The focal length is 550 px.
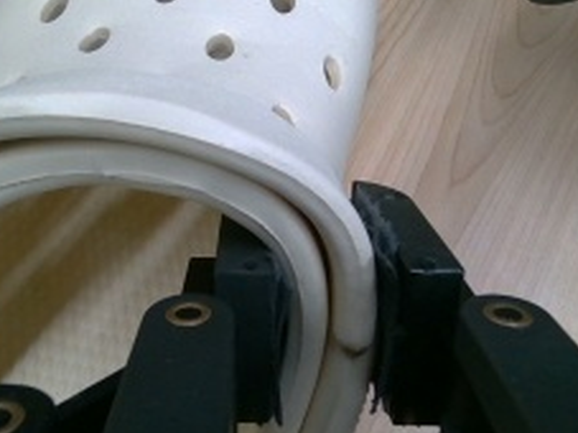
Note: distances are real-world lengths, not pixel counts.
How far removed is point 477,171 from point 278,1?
12.1cm

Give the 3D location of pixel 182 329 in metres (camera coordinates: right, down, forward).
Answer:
(-0.014, 0.014, 0.069)

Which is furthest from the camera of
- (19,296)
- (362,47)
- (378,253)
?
(19,296)

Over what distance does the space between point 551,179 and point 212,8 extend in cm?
16.7

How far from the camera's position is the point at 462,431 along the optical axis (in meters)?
0.077

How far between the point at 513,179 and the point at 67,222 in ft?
0.527

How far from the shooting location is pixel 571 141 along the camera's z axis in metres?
0.229

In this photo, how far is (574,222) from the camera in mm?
218

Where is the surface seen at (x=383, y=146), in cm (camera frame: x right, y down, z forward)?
(3.4, -2.5, 20.1)

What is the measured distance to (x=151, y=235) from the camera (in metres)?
0.169

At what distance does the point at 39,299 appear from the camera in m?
0.153

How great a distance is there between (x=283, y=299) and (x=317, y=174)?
0.020 meters

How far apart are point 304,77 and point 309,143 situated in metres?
0.021

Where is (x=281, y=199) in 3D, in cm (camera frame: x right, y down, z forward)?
(-0.1, -0.2, 8.1)

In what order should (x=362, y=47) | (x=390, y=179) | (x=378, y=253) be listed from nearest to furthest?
(x=378, y=253), (x=362, y=47), (x=390, y=179)

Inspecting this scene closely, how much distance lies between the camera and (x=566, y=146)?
22.7 centimetres

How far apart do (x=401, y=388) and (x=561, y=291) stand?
0.149 m

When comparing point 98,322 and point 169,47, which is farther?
point 98,322

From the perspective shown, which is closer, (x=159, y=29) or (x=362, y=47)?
(x=159, y=29)

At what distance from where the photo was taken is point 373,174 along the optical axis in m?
0.198

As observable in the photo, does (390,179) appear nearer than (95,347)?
No

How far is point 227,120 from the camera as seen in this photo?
76 millimetres

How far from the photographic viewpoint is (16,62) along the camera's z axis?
92mm
